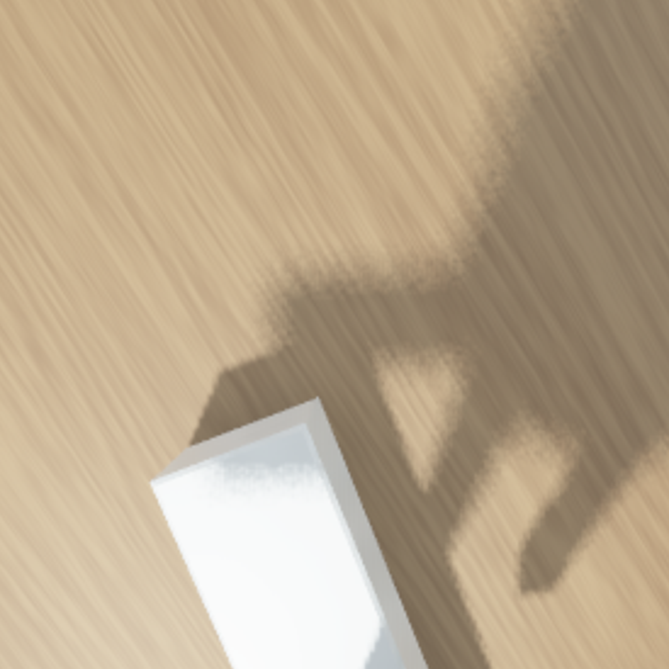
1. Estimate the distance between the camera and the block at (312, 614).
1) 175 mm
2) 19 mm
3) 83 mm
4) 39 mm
1)
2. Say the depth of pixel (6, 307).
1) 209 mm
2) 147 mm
1)
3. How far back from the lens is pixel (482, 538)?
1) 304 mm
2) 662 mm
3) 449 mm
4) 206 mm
4)
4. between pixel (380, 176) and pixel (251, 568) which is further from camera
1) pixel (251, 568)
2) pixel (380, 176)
2)
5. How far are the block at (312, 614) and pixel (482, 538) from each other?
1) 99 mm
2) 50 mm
2)
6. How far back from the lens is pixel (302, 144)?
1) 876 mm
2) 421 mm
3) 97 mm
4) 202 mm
4)
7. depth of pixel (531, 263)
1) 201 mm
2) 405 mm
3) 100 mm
1)
